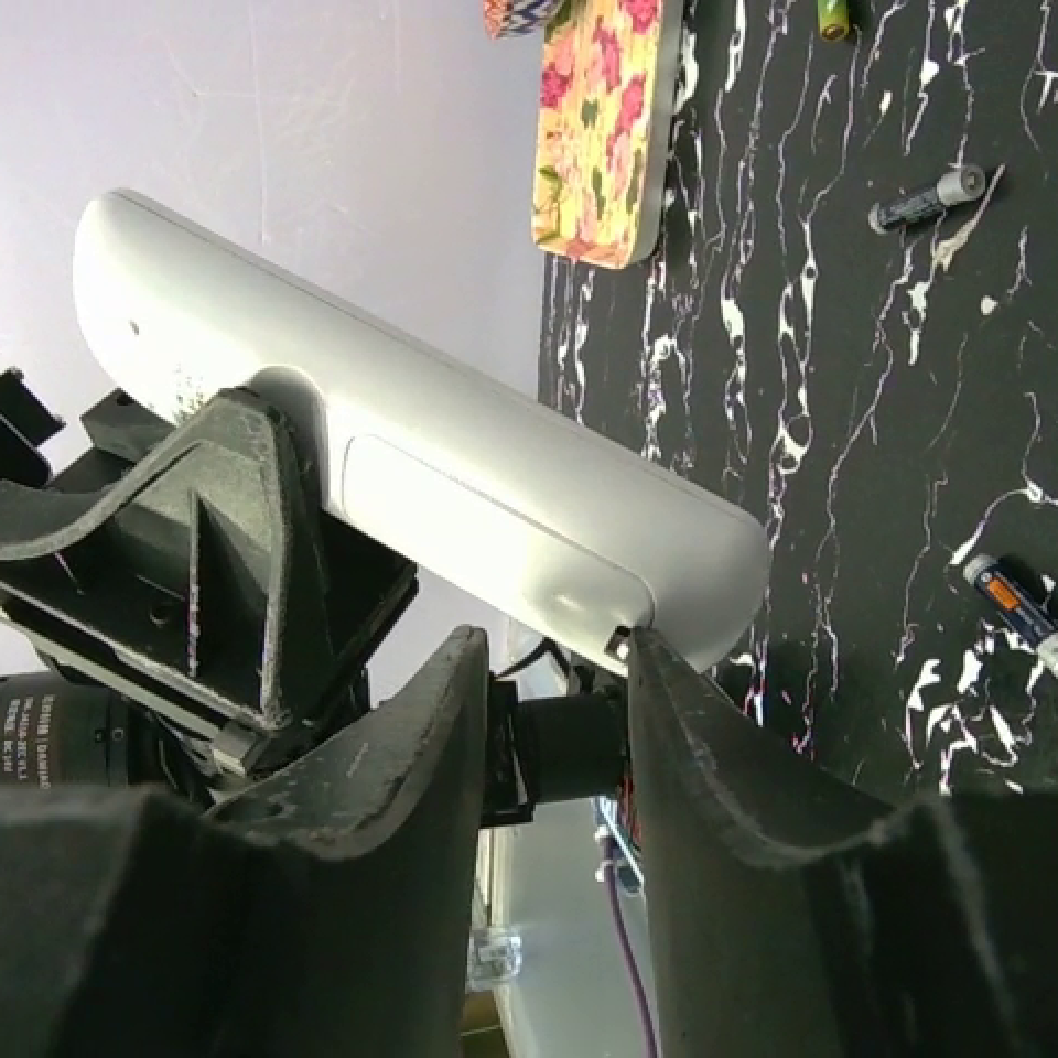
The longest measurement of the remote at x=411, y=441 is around 13.8 cm.
